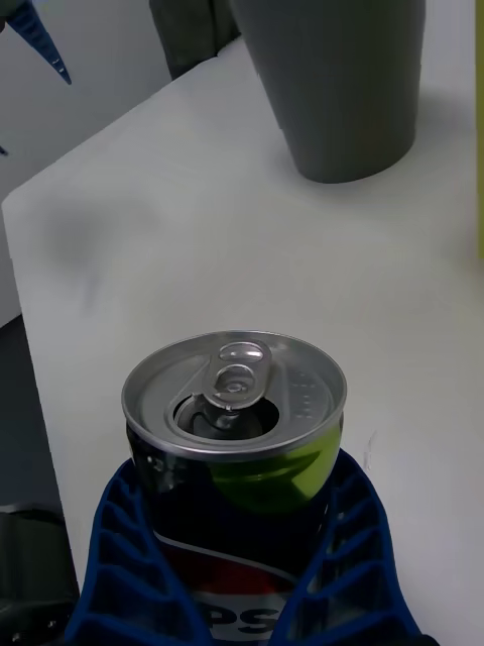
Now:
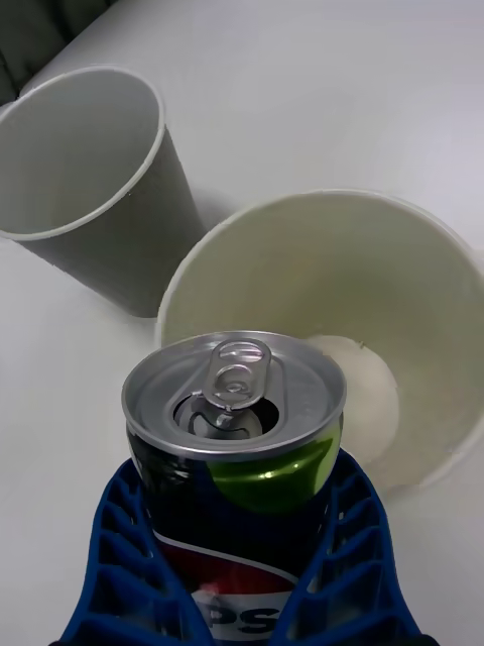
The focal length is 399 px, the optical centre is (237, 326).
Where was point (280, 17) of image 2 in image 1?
out of view
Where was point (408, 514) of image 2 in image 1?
out of view
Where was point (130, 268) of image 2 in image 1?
[346, 68]
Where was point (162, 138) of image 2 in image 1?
out of view
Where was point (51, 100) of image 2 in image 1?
out of view
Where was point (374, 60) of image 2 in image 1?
out of view
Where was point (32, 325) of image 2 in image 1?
[200, 201]
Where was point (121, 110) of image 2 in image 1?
out of view
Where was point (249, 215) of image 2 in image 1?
out of view
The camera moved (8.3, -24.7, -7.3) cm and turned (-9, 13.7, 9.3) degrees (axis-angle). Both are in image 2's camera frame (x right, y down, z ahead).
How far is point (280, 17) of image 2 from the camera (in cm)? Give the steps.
Match in image 1: out of view, so can't triangulate
Depth ≈ 72.4 cm
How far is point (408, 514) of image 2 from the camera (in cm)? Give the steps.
Match in image 1: out of view, so can't triangulate
Depth ≈ 38.6 cm
